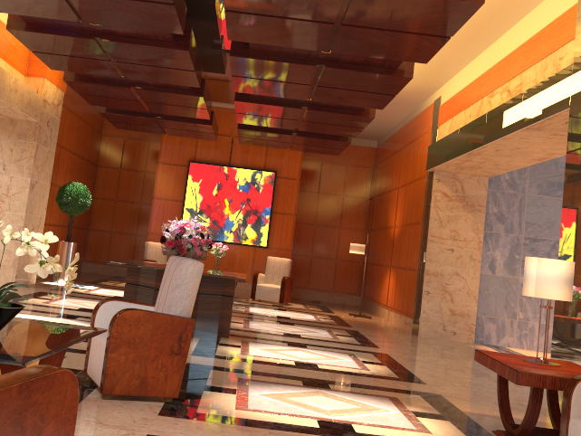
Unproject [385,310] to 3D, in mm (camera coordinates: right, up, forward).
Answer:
(1931, -1869, 16596)

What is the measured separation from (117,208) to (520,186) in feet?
34.1

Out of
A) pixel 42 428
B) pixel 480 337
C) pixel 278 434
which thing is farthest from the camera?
pixel 480 337

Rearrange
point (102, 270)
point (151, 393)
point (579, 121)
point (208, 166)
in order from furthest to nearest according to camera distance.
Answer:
point (102, 270) > point (208, 166) > point (579, 121) > point (151, 393)

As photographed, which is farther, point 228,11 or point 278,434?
point 228,11

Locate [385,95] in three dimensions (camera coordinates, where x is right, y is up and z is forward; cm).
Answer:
(125, 161, 1048)

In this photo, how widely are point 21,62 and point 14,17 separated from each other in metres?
3.85

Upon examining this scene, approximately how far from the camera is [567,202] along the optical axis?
7345 mm

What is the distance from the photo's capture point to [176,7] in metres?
7.60

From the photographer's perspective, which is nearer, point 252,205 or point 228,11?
point 228,11

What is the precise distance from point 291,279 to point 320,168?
404cm

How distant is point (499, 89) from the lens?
10.2m

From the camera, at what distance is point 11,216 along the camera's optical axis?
1306cm

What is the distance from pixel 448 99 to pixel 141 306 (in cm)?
821

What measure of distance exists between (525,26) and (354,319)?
7424 millimetres

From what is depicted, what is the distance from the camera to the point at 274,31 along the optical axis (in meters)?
7.97

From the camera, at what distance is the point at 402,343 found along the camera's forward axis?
11859mm

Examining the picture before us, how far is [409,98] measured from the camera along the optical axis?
14784mm

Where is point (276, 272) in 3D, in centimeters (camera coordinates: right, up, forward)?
(-31, -117, 1738)

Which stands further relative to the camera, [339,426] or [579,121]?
[579,121]

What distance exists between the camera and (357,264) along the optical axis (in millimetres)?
20243

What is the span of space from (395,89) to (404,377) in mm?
3691

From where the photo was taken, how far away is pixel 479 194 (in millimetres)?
13464
